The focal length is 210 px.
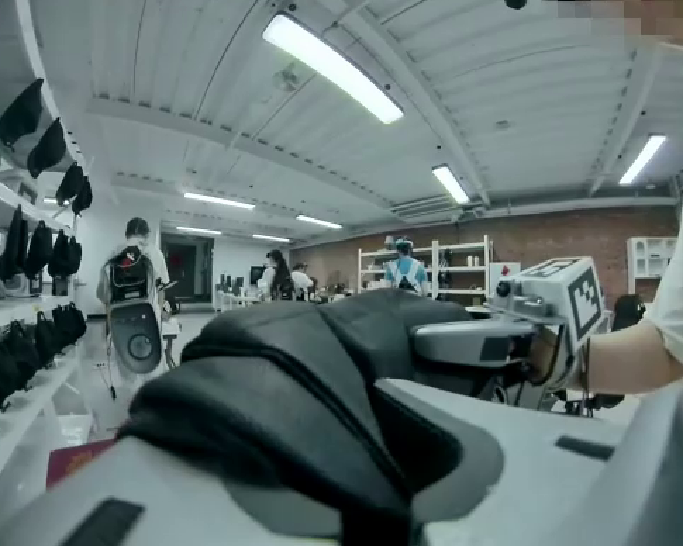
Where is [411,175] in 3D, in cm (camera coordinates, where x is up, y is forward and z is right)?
(160.0, 314.5, 111.9)

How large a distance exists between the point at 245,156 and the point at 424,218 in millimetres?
3509

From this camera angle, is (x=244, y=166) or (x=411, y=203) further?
(x=411, y=203)

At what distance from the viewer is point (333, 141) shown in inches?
95.62

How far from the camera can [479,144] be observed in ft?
6.880

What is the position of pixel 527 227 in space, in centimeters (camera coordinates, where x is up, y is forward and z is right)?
(88.5, 309.9, 346.9)

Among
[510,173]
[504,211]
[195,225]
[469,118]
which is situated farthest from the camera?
[195,225]

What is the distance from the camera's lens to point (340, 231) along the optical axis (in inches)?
200.39

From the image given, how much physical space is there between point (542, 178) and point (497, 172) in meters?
0.872

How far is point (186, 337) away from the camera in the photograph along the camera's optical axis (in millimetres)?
3479

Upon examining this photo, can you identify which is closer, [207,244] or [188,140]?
[188,140]

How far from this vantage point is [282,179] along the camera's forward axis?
3435 millimetres

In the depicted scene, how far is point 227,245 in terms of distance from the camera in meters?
5.012

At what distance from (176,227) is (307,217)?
11.481 ft

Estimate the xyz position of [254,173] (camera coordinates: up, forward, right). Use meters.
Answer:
(1.613, 3.197, -1.441)

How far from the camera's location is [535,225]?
2.997 m

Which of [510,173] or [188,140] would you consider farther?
[510,173]

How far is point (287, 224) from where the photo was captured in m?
5.020

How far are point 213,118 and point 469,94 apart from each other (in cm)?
264.2

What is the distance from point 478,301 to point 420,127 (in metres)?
2.999

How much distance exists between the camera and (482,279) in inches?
134.24

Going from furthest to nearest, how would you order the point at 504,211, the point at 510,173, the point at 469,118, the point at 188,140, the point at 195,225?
the point at 195,225 > the point at 504,211 > the point at 510,173 > the point at 188,140 > the point at 469,118

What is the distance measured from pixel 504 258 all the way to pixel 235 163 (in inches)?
193.52
